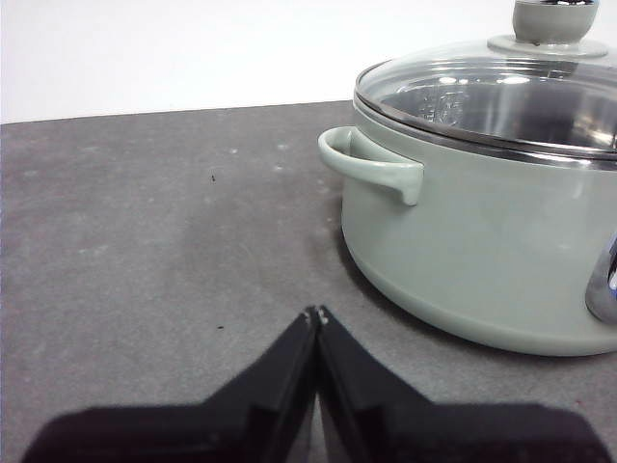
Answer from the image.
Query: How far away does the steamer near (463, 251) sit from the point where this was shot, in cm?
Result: Around 23.6 centimeters.
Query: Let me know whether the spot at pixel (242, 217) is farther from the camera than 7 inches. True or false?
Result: true
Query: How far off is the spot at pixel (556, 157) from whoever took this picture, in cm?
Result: Somewhere near 19.7 centimeters.
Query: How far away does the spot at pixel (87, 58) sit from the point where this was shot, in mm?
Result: The spot at pixel (87, 58) sits about 671 millimeters away.
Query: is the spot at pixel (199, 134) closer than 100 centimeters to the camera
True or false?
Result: true
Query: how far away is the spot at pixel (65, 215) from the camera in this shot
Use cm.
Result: About 43.2 centimeters from the camera.
